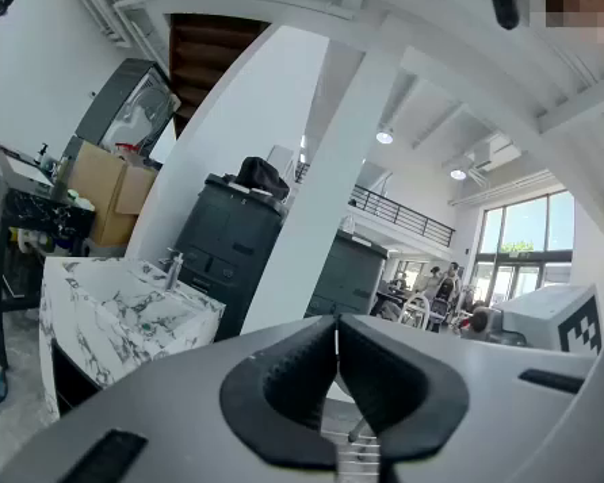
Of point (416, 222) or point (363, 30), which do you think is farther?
point (416, 222)

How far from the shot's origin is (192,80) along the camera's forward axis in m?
1.922

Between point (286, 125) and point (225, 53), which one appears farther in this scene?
point (286, 125)

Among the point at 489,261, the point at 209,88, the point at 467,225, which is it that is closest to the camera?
the point at 209,88

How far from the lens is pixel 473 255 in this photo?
201.16 inches

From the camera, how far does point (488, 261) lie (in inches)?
178.84

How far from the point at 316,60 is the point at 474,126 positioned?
4.294 m

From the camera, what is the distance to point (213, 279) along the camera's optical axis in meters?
1.128

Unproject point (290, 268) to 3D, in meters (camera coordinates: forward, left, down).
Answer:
(0.814, 0.046, 0.107)

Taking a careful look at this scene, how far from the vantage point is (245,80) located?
122.2 cm

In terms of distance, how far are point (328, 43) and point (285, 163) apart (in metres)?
2.038

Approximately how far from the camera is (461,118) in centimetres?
351.0

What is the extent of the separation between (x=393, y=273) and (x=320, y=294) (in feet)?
18.796

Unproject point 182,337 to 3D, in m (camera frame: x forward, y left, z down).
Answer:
(0.521, 0.335, 0.268)

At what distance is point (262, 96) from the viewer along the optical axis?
1557 millimetres

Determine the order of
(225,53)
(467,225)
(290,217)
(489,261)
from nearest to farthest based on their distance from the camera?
1. (290,217)
2. (225,53)
3. (489,261)
4. (467,225)

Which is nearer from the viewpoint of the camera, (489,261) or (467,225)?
(489,261)

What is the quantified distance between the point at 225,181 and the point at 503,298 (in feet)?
21.191

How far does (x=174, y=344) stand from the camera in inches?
19.77

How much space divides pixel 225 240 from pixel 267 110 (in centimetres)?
143.5

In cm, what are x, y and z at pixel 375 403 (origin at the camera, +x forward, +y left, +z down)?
(7.2, -2.8, 7.0)

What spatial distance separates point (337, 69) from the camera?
3545mm

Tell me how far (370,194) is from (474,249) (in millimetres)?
3910
